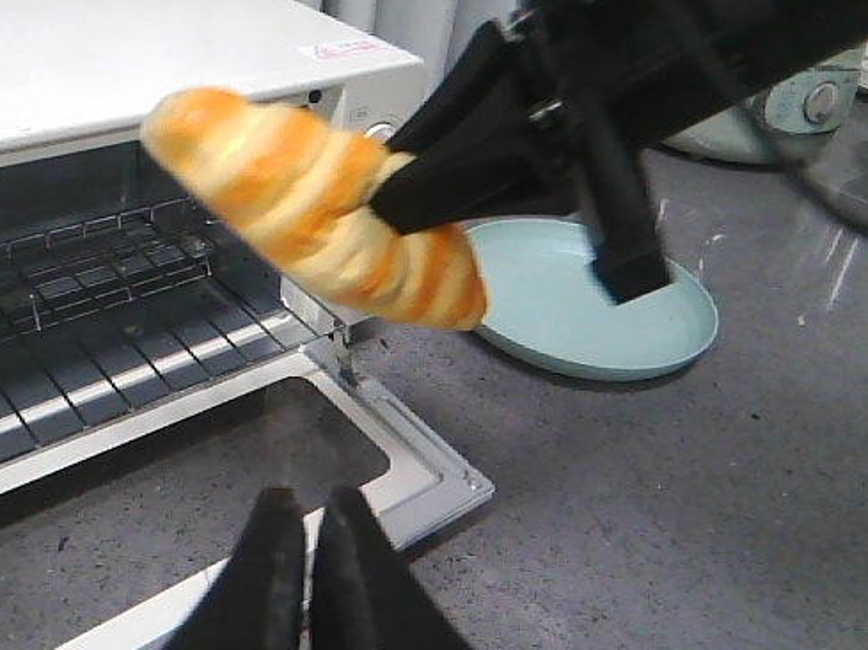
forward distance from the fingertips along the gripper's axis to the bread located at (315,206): 19.7 cm
